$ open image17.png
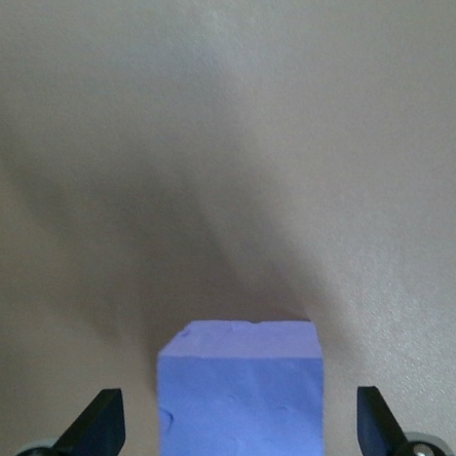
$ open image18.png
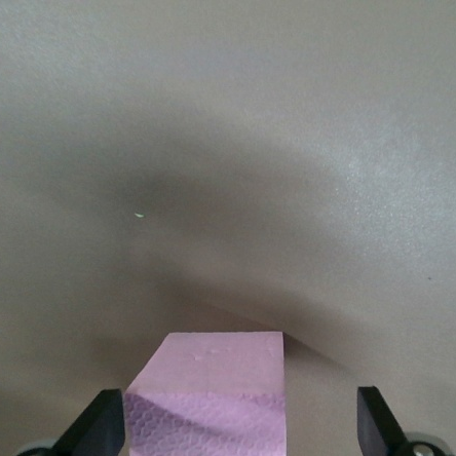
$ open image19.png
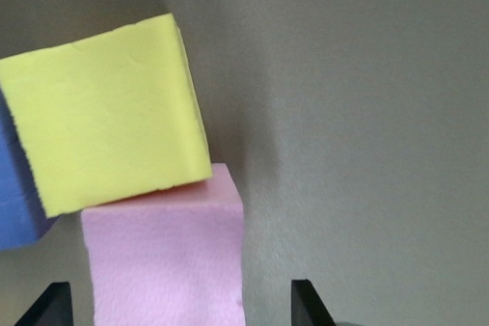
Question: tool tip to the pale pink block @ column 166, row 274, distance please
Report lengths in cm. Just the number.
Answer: 3.4

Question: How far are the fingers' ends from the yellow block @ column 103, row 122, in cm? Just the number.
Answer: 8.0

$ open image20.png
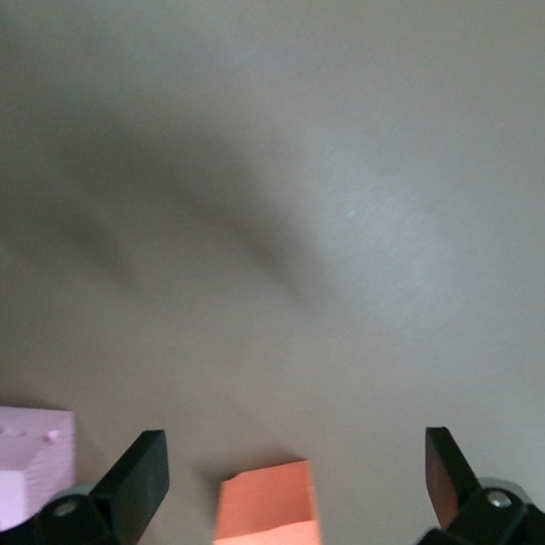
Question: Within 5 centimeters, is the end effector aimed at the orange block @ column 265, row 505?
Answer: No.

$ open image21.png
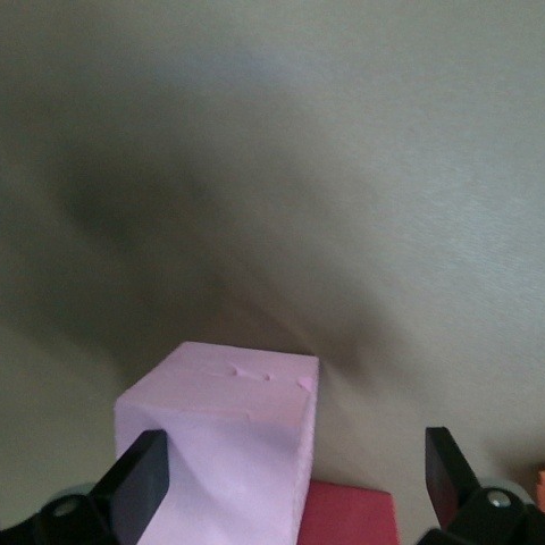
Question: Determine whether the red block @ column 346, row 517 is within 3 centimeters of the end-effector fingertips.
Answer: No.

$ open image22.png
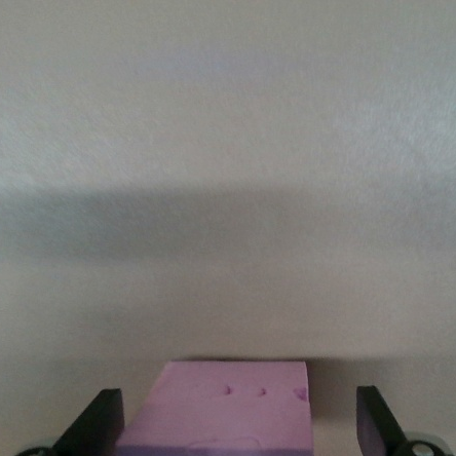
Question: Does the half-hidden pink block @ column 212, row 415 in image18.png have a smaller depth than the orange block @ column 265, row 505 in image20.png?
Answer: Yes.

